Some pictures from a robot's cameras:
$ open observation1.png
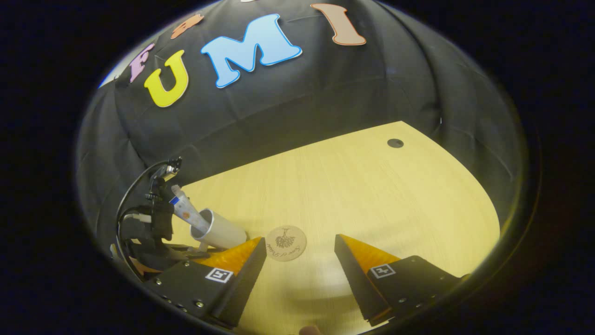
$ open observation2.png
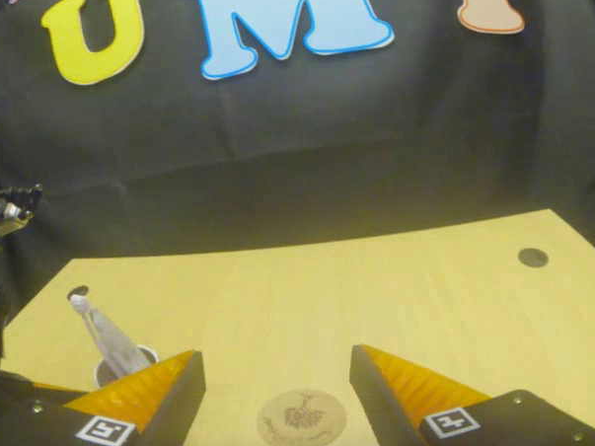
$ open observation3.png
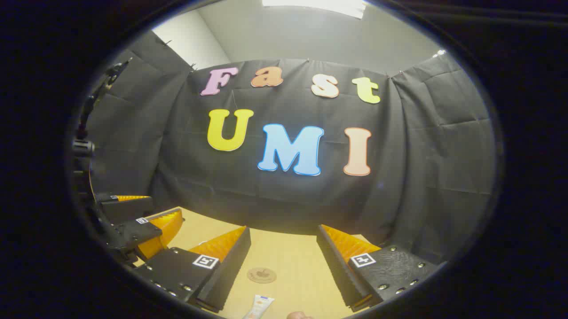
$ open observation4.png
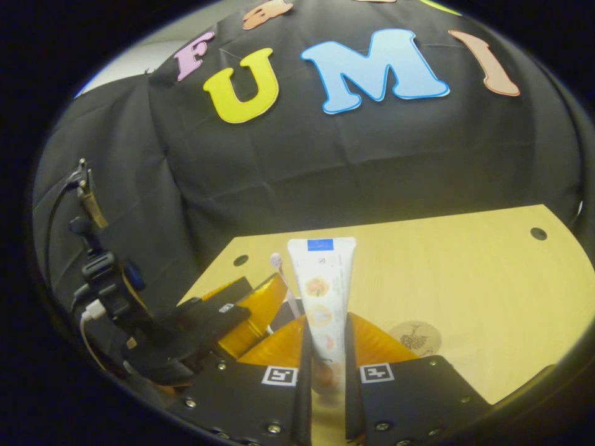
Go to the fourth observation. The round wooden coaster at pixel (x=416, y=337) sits 204 millimeters from the camera.
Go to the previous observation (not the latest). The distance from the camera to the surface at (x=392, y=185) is 659 millimeters.
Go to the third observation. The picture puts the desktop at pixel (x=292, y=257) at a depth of 430 millimeters.
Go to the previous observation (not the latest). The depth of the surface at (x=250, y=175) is 774 millimeters.
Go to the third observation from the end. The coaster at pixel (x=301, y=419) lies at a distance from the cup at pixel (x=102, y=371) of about 203 millimeters.
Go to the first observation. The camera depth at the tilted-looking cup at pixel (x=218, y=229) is 231 millimeters.
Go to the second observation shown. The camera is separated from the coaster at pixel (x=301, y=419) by 260 millimeters.
